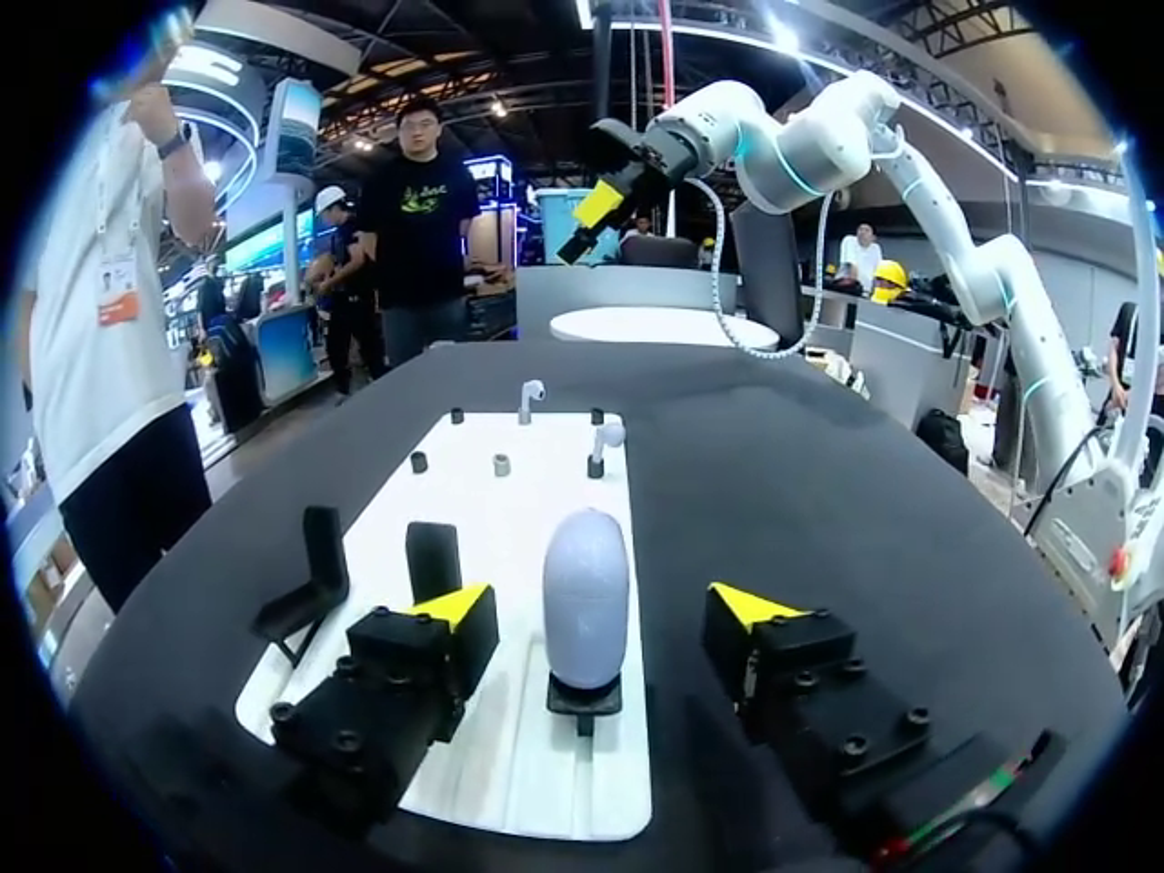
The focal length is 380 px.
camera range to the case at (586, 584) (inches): 3.6
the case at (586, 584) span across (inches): 0.9
